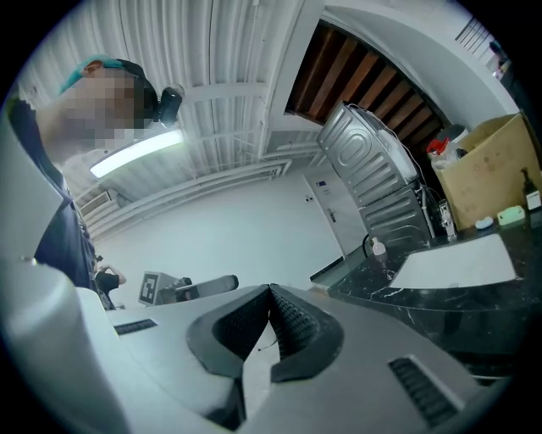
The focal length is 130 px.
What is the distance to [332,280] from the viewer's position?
7.323ft

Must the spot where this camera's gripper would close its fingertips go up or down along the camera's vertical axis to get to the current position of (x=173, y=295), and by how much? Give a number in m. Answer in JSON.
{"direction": "down", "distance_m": 0.076}

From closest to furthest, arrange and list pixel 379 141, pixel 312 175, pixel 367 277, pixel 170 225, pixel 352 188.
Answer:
1. pixel 367 277
2. pixel 379 141
3. pixel 352 188
4. pixel 170 225
5. pixel 312 175

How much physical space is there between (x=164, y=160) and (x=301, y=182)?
8.501 feet

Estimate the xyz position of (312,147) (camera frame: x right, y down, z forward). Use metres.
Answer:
(0.855, -1.432, 2.328)

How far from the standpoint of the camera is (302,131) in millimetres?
2135

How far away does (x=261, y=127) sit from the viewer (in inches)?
65.62

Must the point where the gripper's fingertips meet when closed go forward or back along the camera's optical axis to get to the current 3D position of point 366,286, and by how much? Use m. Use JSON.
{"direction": "forward", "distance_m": 0.321}

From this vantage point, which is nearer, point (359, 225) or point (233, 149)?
point (233, 149)

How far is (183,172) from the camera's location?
1.83 metres

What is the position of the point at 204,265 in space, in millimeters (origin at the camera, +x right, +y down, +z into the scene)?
(-1087, 789, 1896)

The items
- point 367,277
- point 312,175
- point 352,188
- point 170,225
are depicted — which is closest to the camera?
point 367,277

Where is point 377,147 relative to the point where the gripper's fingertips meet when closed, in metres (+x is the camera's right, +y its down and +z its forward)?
(0.777, -0.558, 0.591)

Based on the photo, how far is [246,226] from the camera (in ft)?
7.32

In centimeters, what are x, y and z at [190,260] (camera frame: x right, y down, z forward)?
(-132.6, 71.4, 187.2)

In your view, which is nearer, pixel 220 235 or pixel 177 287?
pixel 177 287

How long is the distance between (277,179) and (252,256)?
165.1 cm

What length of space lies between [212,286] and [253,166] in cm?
220.5

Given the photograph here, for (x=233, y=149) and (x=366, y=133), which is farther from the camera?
(x=233, y=149)

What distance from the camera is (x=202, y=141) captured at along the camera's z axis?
60.93 inches

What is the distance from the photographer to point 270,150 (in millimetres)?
2094

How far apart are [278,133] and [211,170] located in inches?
54.22

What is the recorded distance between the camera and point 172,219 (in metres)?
2.00

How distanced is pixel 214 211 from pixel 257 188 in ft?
3.09

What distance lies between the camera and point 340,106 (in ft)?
2.58

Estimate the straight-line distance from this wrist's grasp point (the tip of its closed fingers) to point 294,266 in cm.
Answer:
227.4

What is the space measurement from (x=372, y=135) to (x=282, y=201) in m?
1.93
